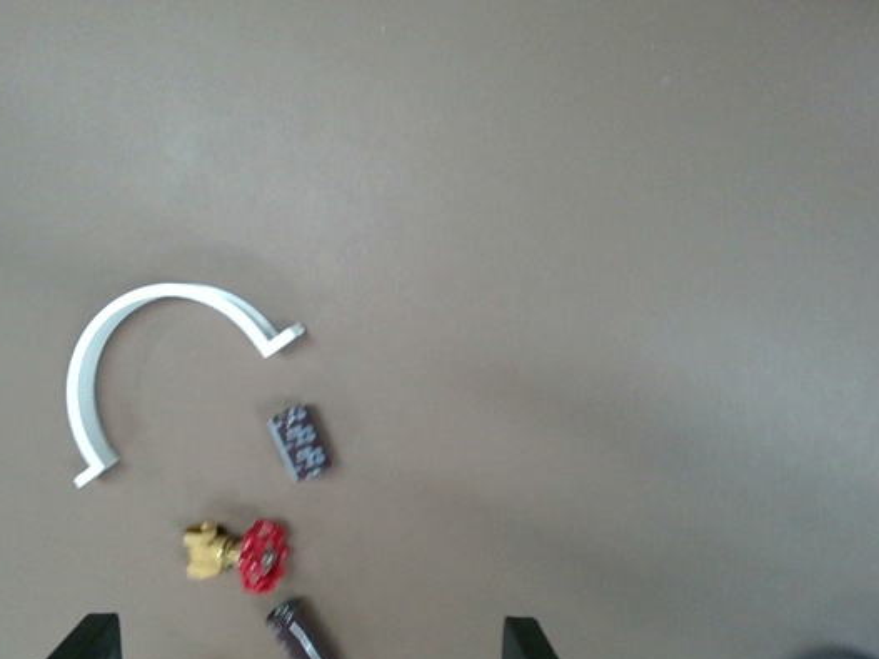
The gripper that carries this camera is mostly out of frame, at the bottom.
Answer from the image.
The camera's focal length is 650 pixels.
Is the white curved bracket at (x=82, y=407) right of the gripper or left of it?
left
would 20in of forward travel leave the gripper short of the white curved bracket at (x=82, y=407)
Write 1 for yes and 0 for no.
0
